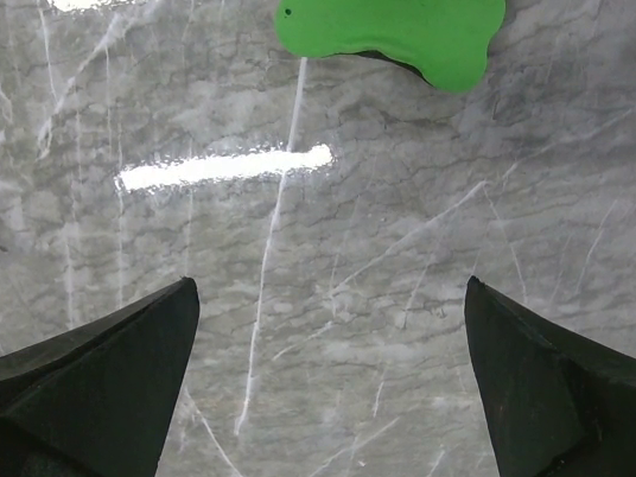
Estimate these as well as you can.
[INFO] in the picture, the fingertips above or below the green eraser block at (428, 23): below
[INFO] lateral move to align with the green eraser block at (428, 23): right by 3.2 cm
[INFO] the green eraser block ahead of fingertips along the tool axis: 7.0 cm
